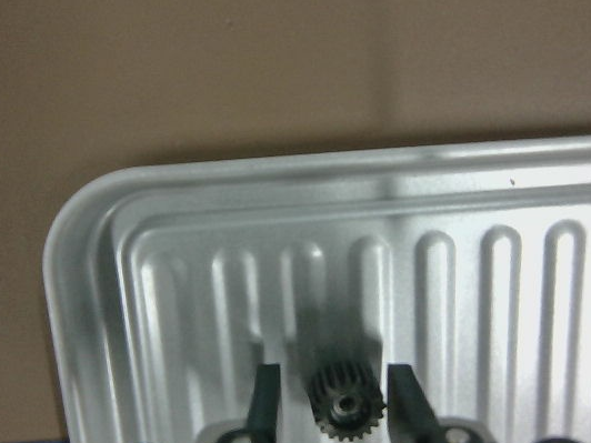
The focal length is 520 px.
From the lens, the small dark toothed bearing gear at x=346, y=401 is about 14.0 centimeters away.
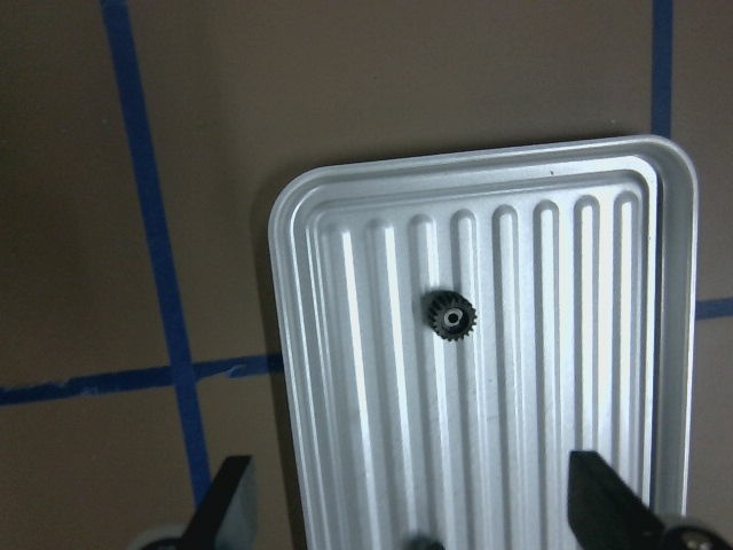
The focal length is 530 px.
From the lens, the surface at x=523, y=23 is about 23.5 centimeters away.
